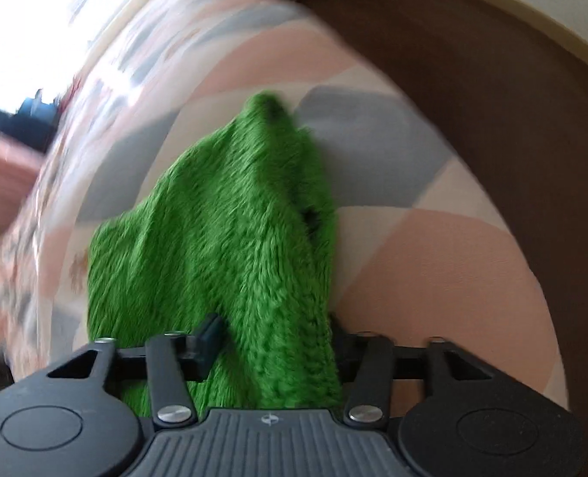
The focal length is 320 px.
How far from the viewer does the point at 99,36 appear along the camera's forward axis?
1705 mm

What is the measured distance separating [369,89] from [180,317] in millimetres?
223

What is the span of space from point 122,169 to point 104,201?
0.051 meters

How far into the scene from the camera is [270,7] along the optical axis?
0.381 m

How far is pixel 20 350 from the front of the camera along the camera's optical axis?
68.7cm

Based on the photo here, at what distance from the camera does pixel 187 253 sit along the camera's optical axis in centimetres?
17.2

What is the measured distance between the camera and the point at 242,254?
137 mm

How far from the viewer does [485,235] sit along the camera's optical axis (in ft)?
0.545

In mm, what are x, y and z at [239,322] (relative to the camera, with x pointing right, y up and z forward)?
(-22, -34, 128)

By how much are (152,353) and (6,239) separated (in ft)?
6.103

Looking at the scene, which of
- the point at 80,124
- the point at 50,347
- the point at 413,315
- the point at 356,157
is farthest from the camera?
the point at 80,124

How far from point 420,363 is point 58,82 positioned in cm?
266.7

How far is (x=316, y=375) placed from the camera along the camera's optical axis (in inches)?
4.03

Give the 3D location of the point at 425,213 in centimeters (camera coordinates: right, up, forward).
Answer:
(7.9, 1.5, 18.3)

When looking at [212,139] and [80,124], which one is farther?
[80,124]

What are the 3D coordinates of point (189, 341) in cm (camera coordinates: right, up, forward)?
(-3.5, -3.4, 9.9)

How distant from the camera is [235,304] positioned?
132mm

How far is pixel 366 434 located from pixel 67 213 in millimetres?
546

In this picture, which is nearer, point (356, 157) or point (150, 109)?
point (356, 157)

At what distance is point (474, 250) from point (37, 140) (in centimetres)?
261.7

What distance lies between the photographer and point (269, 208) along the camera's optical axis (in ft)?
0.437

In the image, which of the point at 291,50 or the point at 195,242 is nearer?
the point at 195,242

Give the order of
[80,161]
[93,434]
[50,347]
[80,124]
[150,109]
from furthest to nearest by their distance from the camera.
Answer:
[80,124], [80,161], [50,347], [150,109], [93,434]
